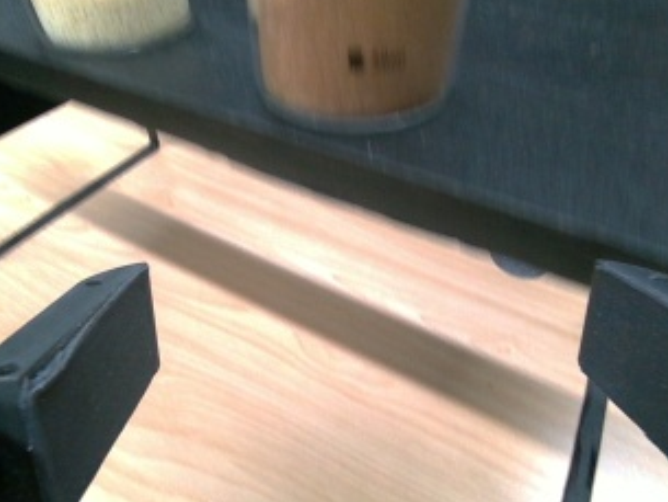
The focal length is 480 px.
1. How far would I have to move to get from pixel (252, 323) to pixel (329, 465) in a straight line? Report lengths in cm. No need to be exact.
10
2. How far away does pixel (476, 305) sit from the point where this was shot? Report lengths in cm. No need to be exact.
33
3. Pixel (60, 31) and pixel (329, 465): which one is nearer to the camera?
pixel (60, 31)
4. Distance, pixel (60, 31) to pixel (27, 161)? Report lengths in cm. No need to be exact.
31
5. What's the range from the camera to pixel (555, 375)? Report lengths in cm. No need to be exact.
29
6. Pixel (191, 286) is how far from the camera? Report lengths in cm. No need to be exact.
33
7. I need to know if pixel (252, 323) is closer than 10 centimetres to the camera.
No
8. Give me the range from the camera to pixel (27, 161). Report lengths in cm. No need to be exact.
43
